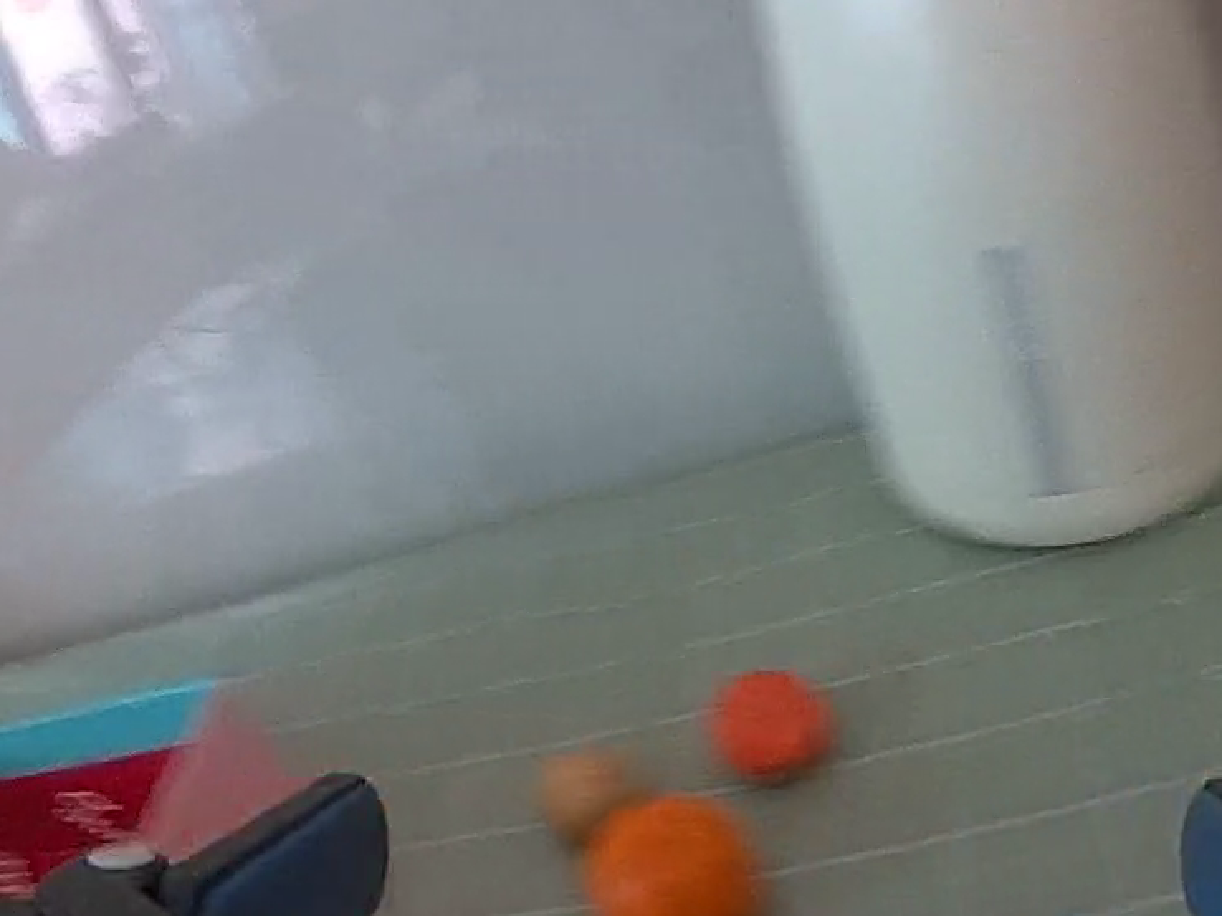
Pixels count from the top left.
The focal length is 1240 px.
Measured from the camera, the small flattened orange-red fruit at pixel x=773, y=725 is three hundred sixteen millimetres away.
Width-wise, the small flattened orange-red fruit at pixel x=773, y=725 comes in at thirty-three millimetres.
